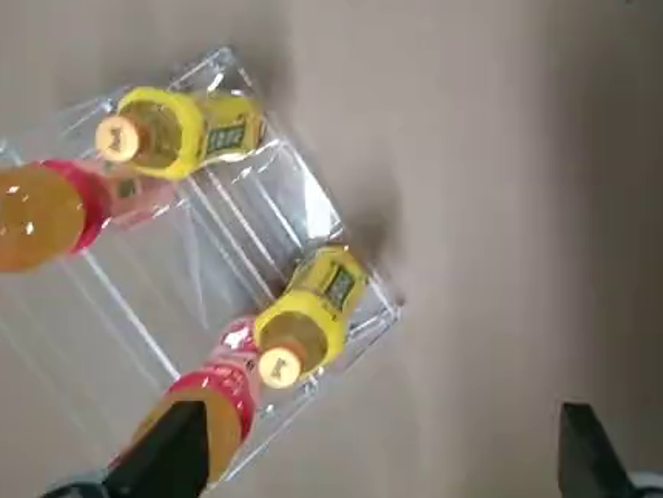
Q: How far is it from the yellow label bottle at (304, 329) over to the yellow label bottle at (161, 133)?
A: 166 mm
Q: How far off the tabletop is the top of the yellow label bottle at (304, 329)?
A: 217 mm
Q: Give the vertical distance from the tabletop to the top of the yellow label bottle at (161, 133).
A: 217 mm
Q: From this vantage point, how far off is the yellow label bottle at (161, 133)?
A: 397 mm
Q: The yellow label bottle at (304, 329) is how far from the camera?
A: 430 mm
